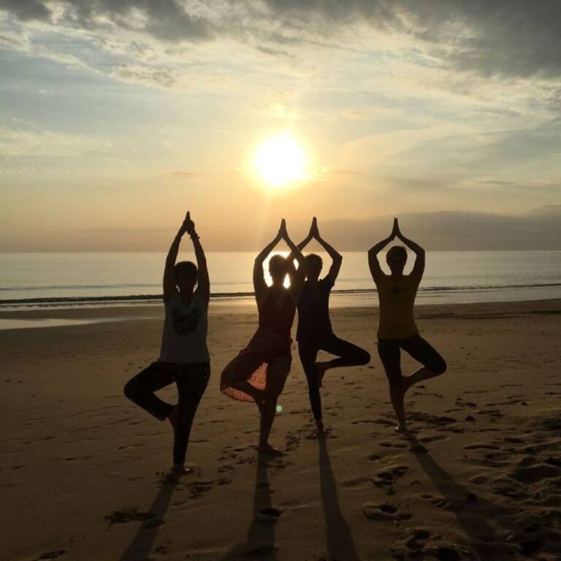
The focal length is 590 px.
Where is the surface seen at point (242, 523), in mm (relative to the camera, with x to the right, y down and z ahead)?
(-288, 1823, 4430)

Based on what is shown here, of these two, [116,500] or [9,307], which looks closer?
[116,500]

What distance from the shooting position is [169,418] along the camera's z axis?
19.0ft

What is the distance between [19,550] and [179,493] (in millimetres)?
1382

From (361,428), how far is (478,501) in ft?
8.07

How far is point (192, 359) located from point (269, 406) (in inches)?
43.7

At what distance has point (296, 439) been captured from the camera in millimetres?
6711

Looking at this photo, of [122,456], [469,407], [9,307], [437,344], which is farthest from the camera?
[9,307]

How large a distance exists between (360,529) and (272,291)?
8.75ft

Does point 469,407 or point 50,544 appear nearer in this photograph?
point 50,544

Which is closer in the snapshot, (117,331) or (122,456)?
(122,456)

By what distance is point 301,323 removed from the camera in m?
7.00

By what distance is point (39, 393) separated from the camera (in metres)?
9.95

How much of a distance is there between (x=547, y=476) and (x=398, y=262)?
8.91 feet

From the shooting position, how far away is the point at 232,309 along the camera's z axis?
35.5 m

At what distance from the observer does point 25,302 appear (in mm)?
42188

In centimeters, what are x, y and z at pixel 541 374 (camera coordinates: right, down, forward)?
(450, 162, 1018)

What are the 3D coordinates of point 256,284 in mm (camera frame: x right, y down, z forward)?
(-253, 43, 6293)

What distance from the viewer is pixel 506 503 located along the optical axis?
4.61 meters

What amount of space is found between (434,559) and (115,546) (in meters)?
2.17

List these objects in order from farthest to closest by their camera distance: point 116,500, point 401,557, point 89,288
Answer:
point 89,288 → point 116,500 → point 401,557

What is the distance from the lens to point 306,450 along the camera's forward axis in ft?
20.5

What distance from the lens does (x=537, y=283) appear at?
6631cm
